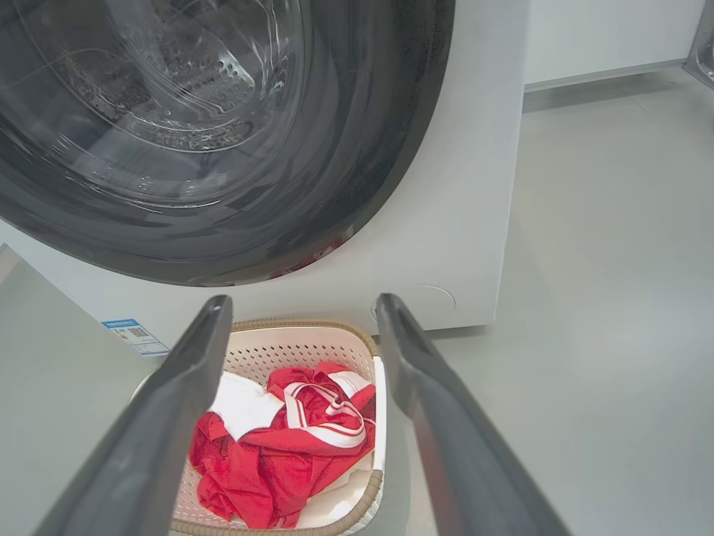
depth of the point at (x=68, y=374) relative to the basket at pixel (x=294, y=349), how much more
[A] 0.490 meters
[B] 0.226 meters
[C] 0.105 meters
B
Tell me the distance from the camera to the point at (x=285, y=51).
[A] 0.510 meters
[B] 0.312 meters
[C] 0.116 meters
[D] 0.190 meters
B
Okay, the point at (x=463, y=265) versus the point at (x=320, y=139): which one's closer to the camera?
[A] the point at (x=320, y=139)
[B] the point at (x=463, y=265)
A
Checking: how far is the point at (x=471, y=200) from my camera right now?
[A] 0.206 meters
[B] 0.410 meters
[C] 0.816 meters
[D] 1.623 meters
B
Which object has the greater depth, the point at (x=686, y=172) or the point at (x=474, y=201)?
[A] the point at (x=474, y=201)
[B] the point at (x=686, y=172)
B
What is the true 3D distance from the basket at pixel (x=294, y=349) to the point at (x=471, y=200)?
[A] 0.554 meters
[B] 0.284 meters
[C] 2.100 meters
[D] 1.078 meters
B
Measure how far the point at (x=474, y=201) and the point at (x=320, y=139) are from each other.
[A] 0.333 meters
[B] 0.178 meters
B
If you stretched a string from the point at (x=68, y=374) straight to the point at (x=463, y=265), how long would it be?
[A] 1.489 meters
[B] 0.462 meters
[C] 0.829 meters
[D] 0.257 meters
C
